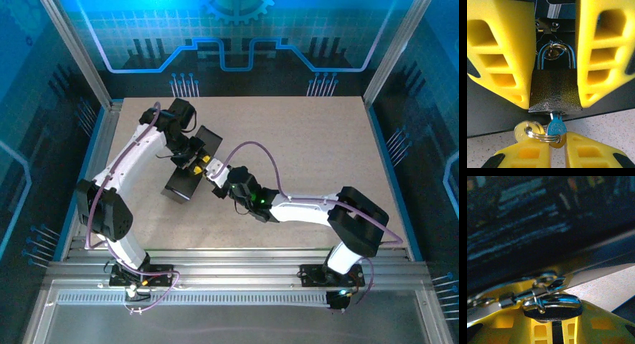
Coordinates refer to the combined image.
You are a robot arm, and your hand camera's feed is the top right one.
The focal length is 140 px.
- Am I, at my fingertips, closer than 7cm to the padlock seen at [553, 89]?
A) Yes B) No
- A
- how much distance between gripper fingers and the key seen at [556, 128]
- 1.5cm
